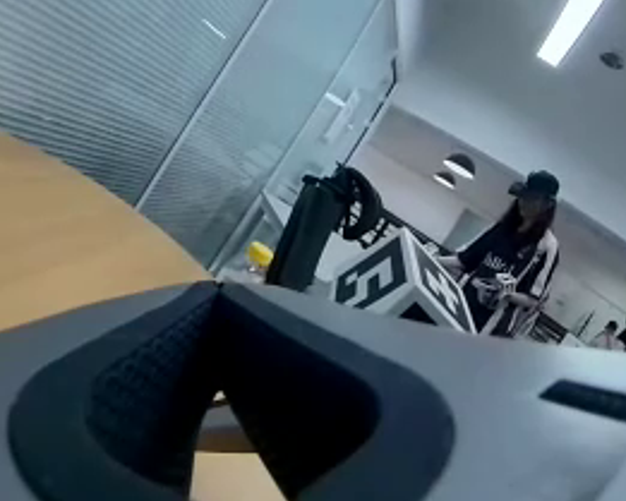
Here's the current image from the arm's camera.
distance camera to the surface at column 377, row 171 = 4.76 m
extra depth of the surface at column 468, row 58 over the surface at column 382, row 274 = 3.64 m
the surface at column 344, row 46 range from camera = 1.99 m
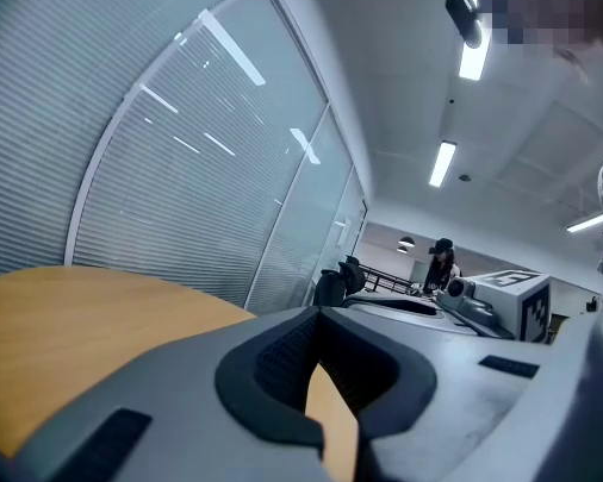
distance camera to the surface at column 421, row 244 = 4.00 m
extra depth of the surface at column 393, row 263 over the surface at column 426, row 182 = 0.96 m
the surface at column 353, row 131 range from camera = 1.89 m
